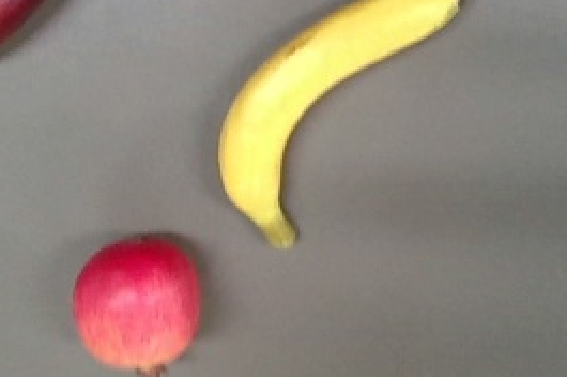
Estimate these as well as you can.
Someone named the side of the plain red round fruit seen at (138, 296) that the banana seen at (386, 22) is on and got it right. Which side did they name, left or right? Right.
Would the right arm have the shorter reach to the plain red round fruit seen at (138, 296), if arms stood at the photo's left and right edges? No.
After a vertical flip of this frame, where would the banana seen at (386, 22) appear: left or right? Right.
